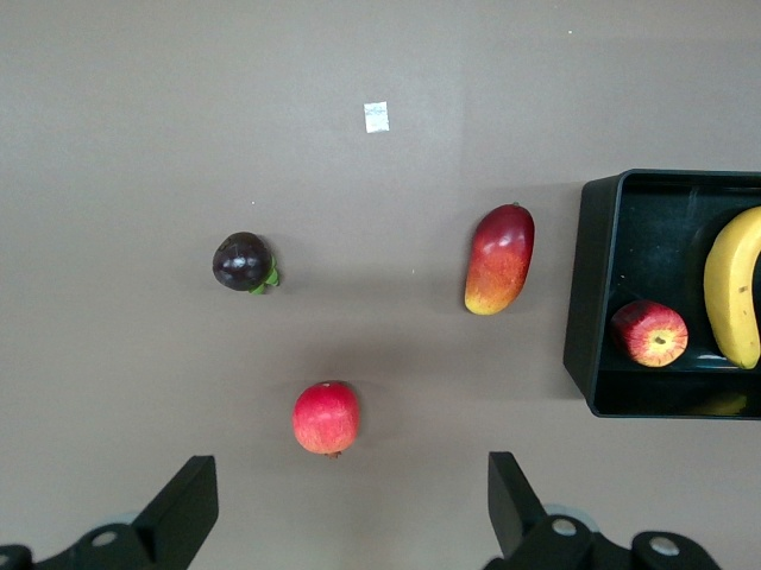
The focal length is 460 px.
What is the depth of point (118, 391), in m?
0.558
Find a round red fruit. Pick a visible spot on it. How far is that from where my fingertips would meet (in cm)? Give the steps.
Where the fingertips would meet: pixel (355, 464), depth ≈ 16.4 cm
Round red fruit: pixel (327, 416), depth ≈ 49.6 cm
Forward = object depth - fingertip depth = 49.6 - 16.4 = 33.2 cm
Right of the fingertips ≈ -5.1 cm
Down from the fingertips ≈ 7.4 cm
Total distance = √(forward² + right² + down²) = √(33.2² + (-5.1)² + 7.4²) = 34.4 cm
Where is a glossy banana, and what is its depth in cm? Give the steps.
Pixel: (734, 286)
Edges: (731, 220), (731, 362)
Size in pixels = 362 - 220 = 142 px
Actual size ≈ 16.1 cm
Depth = focal length · actual size / size in pixels = 460 · 16.1 / 142 = 52.2 cm
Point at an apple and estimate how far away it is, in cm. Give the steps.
Pixel: (651, 334)
Edges: (625, 305), (675, 359)
Size in pixels = √((675 - 625)² + (359 - 305)²) = 74 px
Actual size ≈ 7.3 cm
Depth = focal length · actual size / size in pixels = 460 · 7.3 / 74 = 45.4 cm
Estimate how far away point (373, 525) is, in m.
0.599
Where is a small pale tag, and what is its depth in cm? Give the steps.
Pixel: (377, 116)
Edges: (375, 102), (378, 131)
Size in pixels = √((378 - 375)² + (131 - 102)²) = 29 px
Actual size ≈ 3.0 cm
Depth = focal length · actual size / size in pixels = 460 · 3.0 / 29 = 47.6 cm
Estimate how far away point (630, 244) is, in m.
0.513
